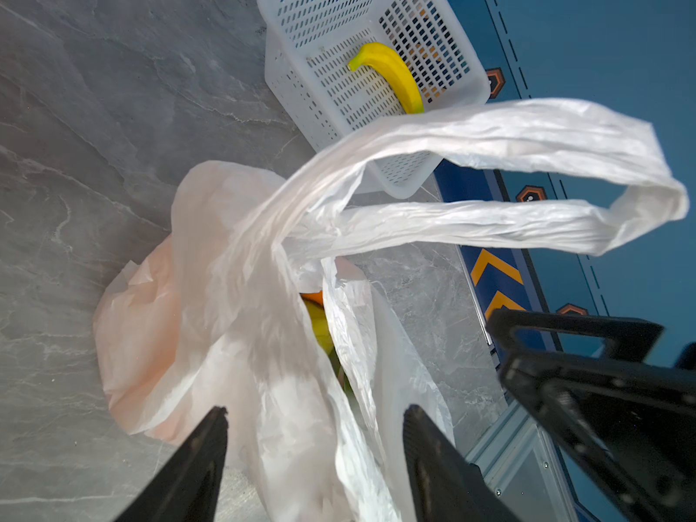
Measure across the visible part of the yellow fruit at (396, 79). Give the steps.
Physical size ≈ 12.7 cm
Opposite edges: (359, 50), (421, 98)
Apparent size = √((421 − 359)² + (98 − 50)²) = 78 px
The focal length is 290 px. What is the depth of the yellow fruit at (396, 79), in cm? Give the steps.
Depth = focal length × physical size ÷ apparent size = 290 × 12.7 ÷ 78 = 47.2 cm
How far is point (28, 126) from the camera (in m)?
0.27
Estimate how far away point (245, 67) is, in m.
0.39
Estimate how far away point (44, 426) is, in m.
0.24
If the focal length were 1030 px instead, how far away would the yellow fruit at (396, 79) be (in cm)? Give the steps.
Depth = focal length × physical size ÷ apparent size = 1030 × 12.7 ÷ 78 = 167.7 cm
